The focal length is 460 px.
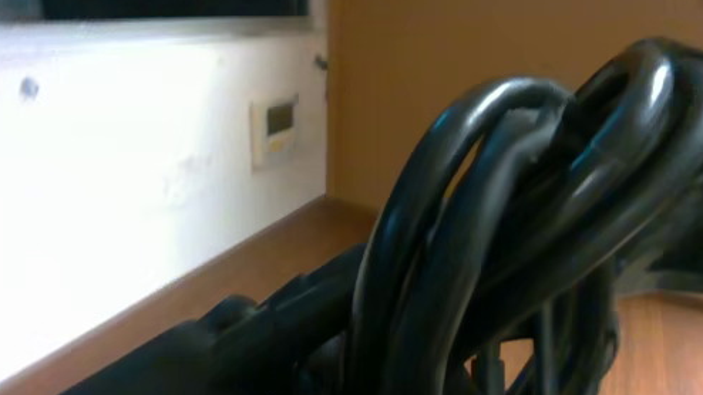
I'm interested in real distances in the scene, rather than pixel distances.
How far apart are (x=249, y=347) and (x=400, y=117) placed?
89.7 cm

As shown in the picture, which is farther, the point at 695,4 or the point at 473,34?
the point at 473,34

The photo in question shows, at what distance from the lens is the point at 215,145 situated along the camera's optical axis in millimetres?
781

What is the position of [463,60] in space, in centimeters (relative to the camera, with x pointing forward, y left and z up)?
(83.8, -20.9, 25.6)

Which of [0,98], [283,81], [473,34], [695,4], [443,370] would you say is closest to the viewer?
[443,370]

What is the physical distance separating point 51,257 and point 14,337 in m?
0.10

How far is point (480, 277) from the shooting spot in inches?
3.01

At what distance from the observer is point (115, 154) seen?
25.02 inches

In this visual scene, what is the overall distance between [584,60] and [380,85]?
394 millimetres

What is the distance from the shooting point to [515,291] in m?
0.08

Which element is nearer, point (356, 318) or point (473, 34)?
point (356, 318)

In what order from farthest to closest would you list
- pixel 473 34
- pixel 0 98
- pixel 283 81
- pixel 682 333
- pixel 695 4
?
pixel 283 81
pixel 473 34
pixel 682 333
pixel 695 4
pixel 0 98

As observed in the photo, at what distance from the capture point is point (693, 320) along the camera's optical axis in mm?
697

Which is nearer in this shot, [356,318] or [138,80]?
[356,318]

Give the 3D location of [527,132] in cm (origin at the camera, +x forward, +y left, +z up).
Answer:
(7.7, -3.0, 1.1)

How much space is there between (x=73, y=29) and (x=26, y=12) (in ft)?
0.15

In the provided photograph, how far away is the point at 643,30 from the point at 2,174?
0.87 metres

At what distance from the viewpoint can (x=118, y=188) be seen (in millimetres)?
650

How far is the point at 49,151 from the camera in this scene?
563 mm

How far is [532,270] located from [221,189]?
0.78 m

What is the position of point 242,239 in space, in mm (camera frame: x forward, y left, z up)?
(898, 203, -79)

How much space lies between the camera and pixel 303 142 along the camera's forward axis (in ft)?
3.24

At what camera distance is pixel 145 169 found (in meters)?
0.68
